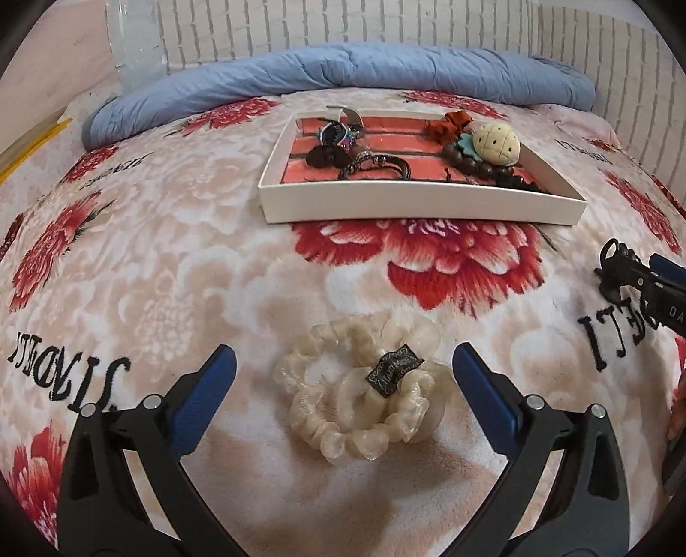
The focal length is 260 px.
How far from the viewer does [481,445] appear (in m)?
0.10

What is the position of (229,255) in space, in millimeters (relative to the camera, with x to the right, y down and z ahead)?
(-87, -14, 190)

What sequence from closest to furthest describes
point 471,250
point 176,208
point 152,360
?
point 152,360
point 471,250
point 176,208

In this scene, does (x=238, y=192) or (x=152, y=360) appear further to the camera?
(x=238, y=192)

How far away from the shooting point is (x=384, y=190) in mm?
186

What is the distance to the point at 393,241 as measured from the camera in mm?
198

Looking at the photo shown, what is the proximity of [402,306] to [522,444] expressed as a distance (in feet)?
0.37

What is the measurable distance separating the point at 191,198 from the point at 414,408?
11.12 inches

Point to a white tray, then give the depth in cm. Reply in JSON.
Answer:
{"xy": [419, 205], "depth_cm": 19.8}

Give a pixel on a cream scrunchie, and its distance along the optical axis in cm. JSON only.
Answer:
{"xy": [359, 390], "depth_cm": 11.5}

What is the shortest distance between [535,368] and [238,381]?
17.2 cm

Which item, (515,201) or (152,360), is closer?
(152,360)

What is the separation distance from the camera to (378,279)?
17.1cm

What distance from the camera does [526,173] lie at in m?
0.28

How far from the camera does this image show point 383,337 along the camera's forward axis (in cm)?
12.8

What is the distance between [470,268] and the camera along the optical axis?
0.578 ft

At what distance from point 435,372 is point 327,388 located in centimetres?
5.1

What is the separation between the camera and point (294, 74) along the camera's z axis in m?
0.58

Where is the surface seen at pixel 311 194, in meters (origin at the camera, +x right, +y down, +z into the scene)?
(-0.023, -0.058, 0.187)
